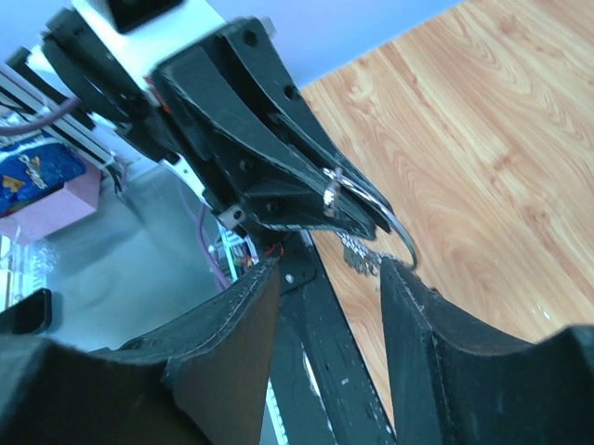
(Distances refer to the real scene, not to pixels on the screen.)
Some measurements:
Query: How far are pixel column 414, row 296 and pixel column 357, row 192 from each other? Answer in a sentence.
Result: Taking depth into account, pixel column 414, row 296 and pixel column 357, row 192 are 8.9 cm apart.
Query: At what distance from the camera does pixel column 573, row 237 appear? Answer in a sentence.
Result: The camera's distance to pixel column 573, row 237 comes out to 44.8 cm.
Query: Please compare pixel column 198, row 105 and pixel column 32, row 318 and say which is nearer to the camera. Answer in a sentence.
Result: Of pixel column 198, row 105 and pixel column 32, row 318, the shallower in depth is pixel column 198, row 105.
Query: Tell me how far into the scene pixel column 264, row 149 sits, measured from the camera. Answer in a sentence.
Result: The distance from the camera to pixel column 264, row 149 is 19.0 cm.
Query: From the camera, how far is pixel column 355, row 330? Answer in a sentence.
Result: Along the camera's viewing axis, pixel column 355, row 330 is 49.9 cm out.
